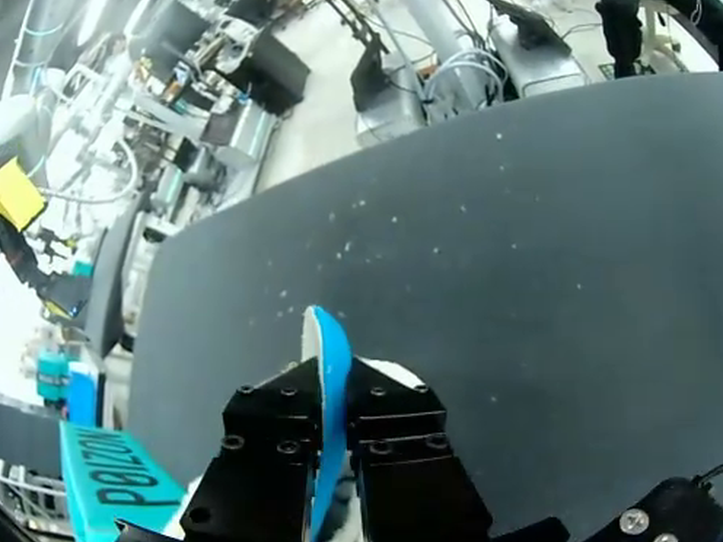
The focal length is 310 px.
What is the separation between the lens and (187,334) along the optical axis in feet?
1.202

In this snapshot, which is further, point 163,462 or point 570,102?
point 163,462

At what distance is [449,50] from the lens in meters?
0.751

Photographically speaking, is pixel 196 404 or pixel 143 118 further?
pixel 143 118

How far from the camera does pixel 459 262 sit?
7.54 inches

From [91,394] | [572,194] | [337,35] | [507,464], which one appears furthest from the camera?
[337,35]

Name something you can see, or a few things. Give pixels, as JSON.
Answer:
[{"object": "insole", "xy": [324, 338]}]

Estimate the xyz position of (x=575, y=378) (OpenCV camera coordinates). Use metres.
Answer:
(0.116, 0.059, 0.130)

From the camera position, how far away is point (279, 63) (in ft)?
5.718

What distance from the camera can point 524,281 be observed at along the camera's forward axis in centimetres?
16.4

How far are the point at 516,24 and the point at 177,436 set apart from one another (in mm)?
1251

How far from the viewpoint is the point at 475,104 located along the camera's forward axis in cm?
88.7

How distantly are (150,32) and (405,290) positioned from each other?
2.385 metres

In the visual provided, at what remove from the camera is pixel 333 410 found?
91 mm

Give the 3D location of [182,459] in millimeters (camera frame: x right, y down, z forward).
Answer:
(-224, 254, 299)

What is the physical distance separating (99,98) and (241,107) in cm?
99.4

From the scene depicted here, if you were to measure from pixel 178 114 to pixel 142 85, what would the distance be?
0.368 m

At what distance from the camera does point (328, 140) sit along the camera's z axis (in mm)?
1557
